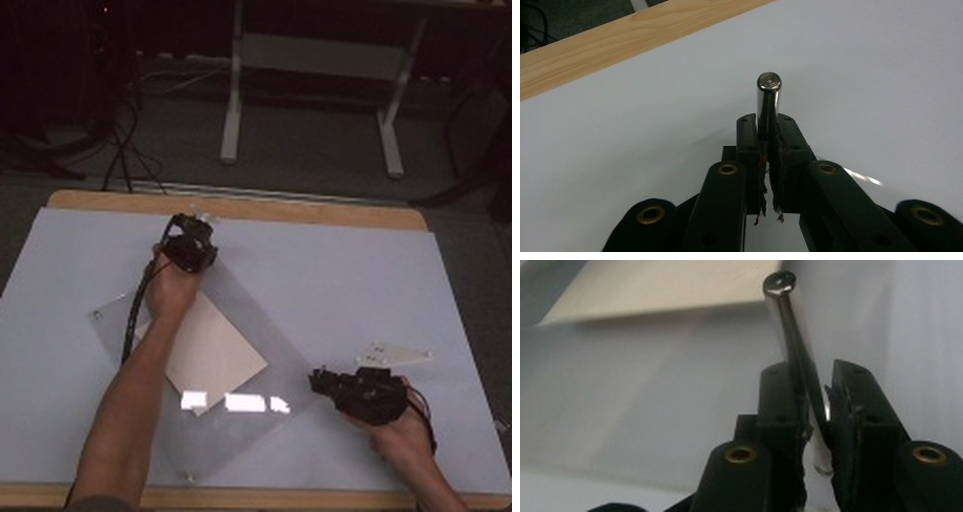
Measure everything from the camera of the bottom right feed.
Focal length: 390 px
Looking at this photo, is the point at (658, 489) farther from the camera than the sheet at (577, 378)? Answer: no
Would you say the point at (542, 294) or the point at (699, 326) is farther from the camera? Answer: point at (542, 294)
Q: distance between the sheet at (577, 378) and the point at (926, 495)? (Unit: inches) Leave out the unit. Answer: 8.1
